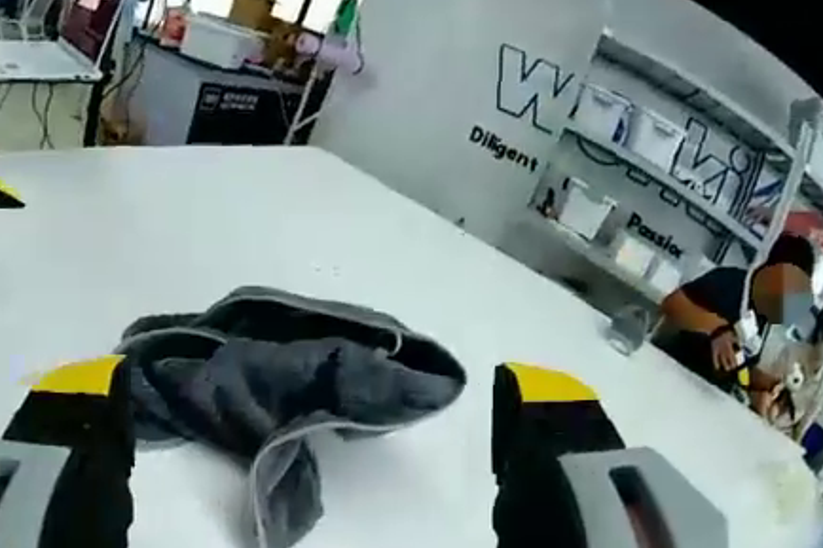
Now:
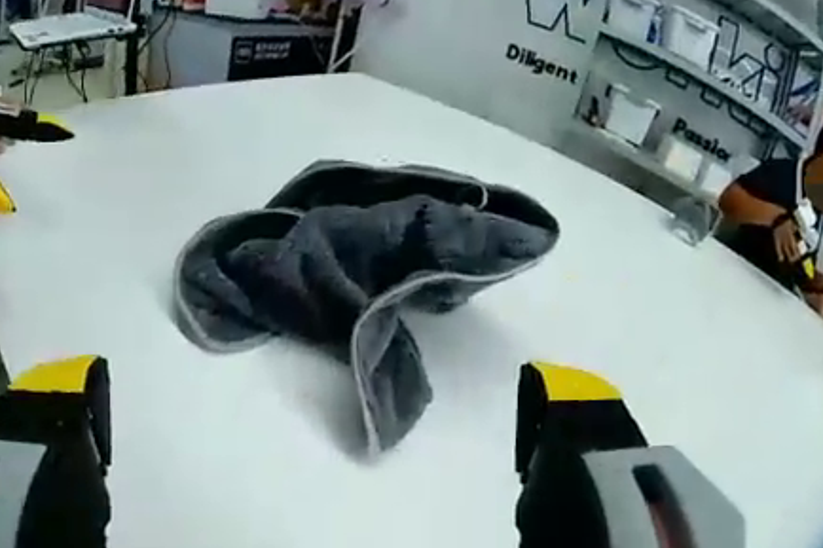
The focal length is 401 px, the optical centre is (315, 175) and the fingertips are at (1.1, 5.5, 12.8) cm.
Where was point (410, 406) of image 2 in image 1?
[301, 520]
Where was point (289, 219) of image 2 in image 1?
[211, 342]
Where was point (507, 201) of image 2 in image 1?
[419, 350]
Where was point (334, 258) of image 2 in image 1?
[247, 390]
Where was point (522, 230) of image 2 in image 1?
[427, 382]
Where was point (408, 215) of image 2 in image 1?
[322, 355]
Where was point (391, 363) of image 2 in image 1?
[290, 482]
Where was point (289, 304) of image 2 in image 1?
[202, 422]
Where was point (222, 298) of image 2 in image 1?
[143, 404]
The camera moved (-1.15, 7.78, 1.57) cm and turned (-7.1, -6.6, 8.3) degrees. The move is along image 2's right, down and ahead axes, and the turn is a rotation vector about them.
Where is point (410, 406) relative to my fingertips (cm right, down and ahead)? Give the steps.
In image 1: (301, 520)
Lens distortion: too large to triangulate
Depth ~ 23.3 cm
Right of the camera ~ 6.4 cm
Down from the camera ~ 15.6 cm
Offset = (right, down, depth) - fingertips = (6.4, 15.6, 23.3) - (1.1, 5.5, 12.8) = (5.3, 10.1, 10.5) cm
Would the fingertips close on that exact spot? no
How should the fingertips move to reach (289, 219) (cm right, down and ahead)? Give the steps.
In image 1: (211, 342)
Lens distortion: too large to triangulate
Depth ~ 32.6 cm
Right of the camera = (x - centre x) * depth / focal length = (289 - 315) * 32.6 / 401 = -2.1 cm
Down from the camera = (y - centre y) * depth / focal length = (219 - 175) * 32.6 / 401 = 3.6 cm
Offset = (right, down, depth) - fingertips = (-2.1, 3.6, 32.6) - (1.1, 5.5, 12.8) = (-3.2, -1.9, 19.8) cm
Would the fingertips close on that exact spot? no
